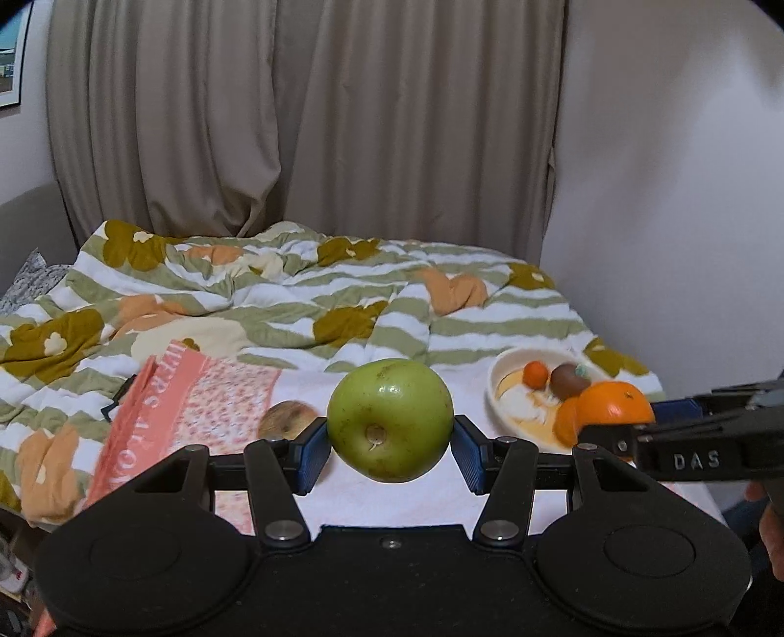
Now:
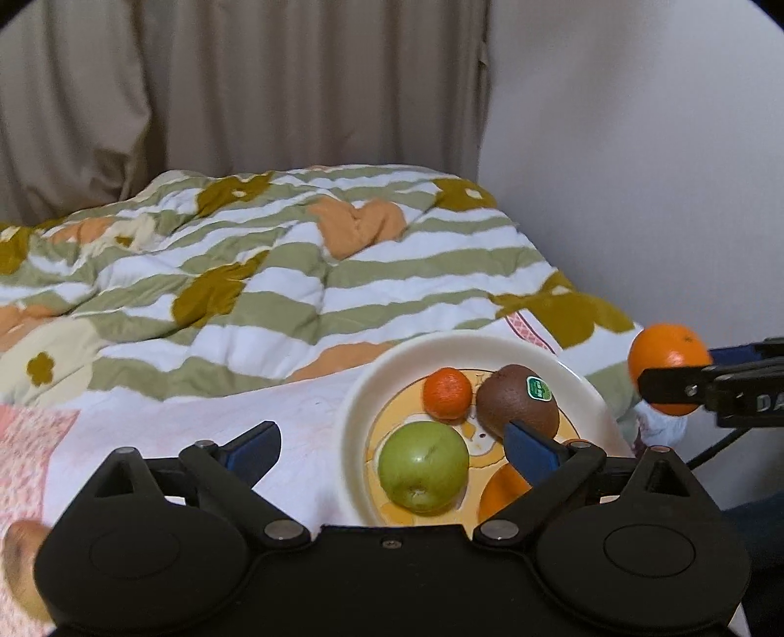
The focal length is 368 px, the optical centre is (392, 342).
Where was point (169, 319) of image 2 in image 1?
[311, 336]
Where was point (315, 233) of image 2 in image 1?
[425, 293]
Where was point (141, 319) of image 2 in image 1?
[286, 332]
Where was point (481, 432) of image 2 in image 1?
[552, 397]
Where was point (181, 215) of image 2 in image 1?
[305, 261]
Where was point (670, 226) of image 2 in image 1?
[684, 303]
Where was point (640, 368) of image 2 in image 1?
moved
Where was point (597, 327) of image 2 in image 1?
[622, 370]
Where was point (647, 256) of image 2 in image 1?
[667, 328]
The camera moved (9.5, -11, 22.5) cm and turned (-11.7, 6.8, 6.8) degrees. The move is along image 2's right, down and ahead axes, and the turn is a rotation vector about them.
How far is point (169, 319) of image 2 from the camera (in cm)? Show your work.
Same point in image 1: (311, 336)
Lens distortion: too large to triangulate
Estimated depth ≈ 55.1 cm
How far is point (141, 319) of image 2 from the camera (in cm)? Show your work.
Same point in image 1: (286, 332)
Lens distortion: too large to triangulate
Estimated depth ≈ 54.1 cm
